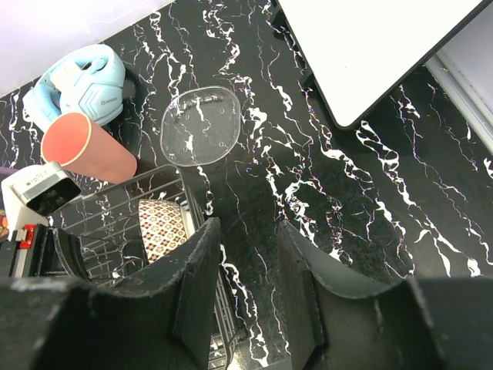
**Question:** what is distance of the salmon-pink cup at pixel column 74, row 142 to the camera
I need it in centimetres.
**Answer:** 46.5 centimetres

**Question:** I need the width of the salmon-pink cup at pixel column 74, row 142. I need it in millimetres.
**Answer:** 74 millimetres

